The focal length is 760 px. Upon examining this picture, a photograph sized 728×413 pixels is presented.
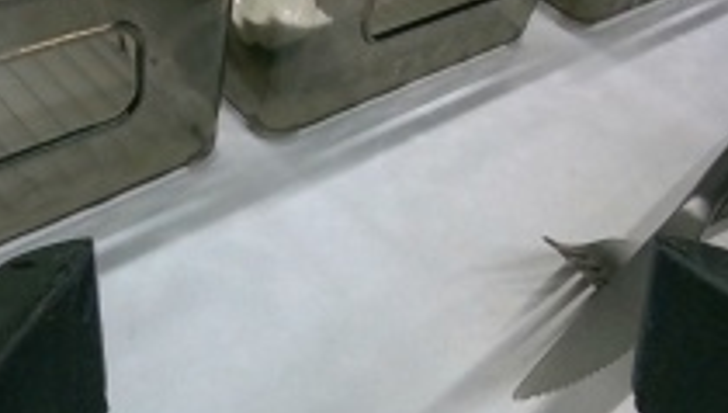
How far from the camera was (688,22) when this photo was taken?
39.4 centimetres

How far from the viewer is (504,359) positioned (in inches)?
8.53

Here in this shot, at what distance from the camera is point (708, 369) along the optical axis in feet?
0.290

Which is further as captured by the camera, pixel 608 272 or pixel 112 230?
pixel 608 272

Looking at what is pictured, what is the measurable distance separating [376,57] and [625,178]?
0.106 meters

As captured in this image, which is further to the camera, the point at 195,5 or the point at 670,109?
the point at 670,109

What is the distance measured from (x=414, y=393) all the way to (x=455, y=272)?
4.8 cm

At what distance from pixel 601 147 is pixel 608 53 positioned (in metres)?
0.072

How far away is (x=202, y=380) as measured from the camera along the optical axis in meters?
0.189

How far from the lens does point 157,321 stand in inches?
7.80

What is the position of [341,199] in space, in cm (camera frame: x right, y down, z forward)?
(-0.8, -0.2, 24.8)

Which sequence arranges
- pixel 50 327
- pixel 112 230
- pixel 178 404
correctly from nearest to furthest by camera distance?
pixel 50 327
pixel 178 404
pixel 112 230

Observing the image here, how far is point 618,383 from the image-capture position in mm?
220

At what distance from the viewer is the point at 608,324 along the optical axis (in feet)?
0.675

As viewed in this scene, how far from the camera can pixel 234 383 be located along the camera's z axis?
0.190 metres

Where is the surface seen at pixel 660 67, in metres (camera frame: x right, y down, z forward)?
(0.135, -0.063, 0.356)

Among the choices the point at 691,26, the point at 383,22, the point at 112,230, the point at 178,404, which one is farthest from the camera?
the point at 691,26

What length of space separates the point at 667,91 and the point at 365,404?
223 mm

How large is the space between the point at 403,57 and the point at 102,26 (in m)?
0.129

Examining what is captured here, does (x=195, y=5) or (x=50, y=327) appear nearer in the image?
(x=50, y=327)

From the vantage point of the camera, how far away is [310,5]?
0.225 m

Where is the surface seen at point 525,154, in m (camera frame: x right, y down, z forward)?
(0.060, -0.019, 0.287)

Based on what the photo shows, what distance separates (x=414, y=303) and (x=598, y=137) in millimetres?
127
